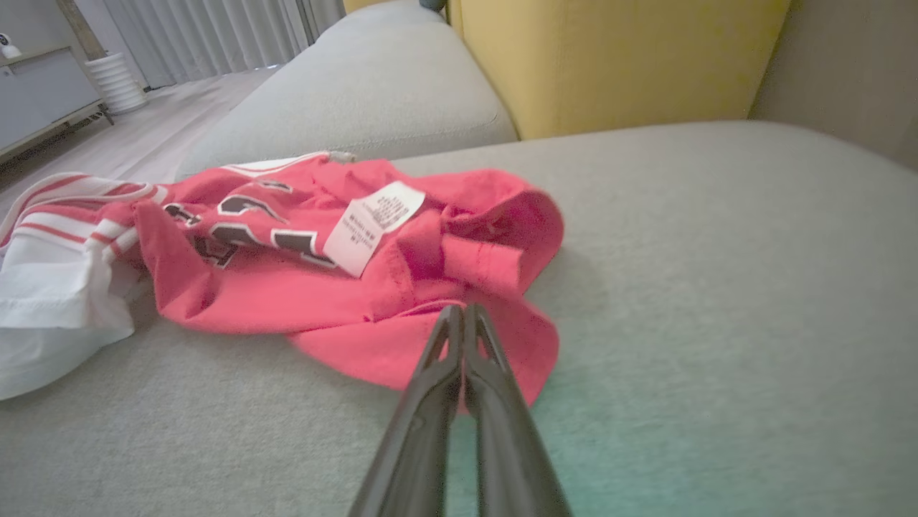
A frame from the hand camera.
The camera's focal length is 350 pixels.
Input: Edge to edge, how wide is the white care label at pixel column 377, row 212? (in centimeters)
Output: 2.4
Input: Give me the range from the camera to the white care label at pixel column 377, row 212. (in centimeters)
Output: 18.0
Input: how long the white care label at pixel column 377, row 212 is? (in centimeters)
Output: 5.5
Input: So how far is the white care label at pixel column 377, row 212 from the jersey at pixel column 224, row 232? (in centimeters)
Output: 9.8
